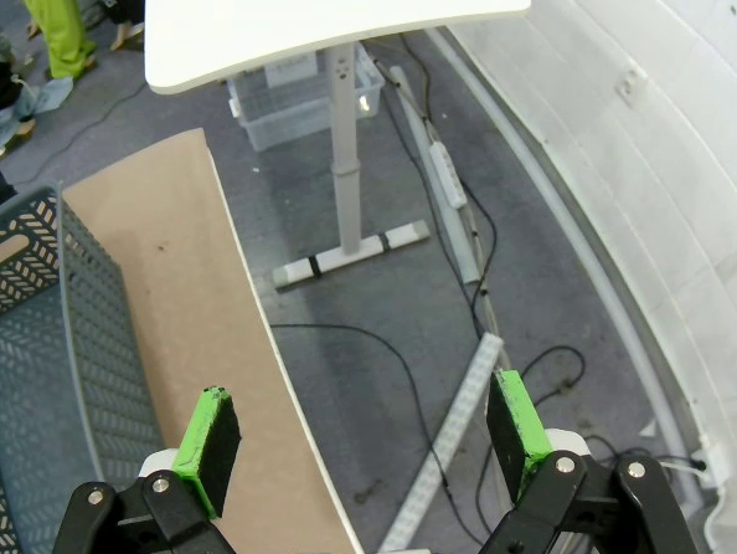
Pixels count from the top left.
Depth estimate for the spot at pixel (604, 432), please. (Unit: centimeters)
The depth is 115 cm.

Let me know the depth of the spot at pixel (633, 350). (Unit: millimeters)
The camera is 1243 mm from the spot at pixel (633, 350).

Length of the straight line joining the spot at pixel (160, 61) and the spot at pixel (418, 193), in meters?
I get 1.06 m.

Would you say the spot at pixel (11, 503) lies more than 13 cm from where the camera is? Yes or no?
Yes

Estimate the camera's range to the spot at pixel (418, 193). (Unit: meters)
I'd say 1.49 m.

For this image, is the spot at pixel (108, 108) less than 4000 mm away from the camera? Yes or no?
Yes

